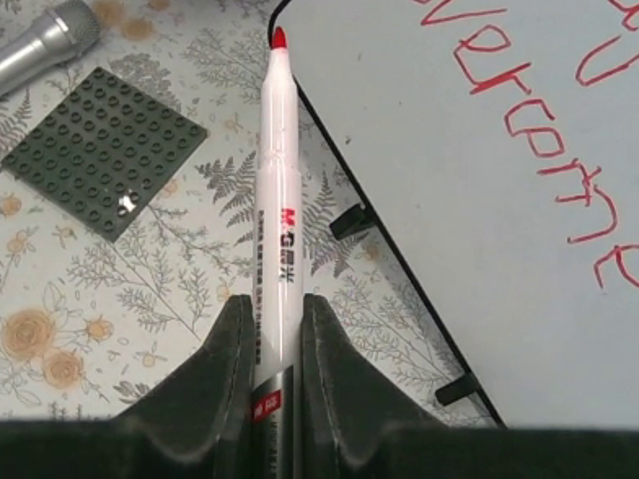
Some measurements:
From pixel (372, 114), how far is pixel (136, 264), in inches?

About 8.7 inches

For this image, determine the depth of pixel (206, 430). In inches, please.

About 2.8 inches

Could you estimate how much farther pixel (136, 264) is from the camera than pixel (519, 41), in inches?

About 4.0 inches

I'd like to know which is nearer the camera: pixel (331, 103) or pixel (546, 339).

Pixel (546, 339)

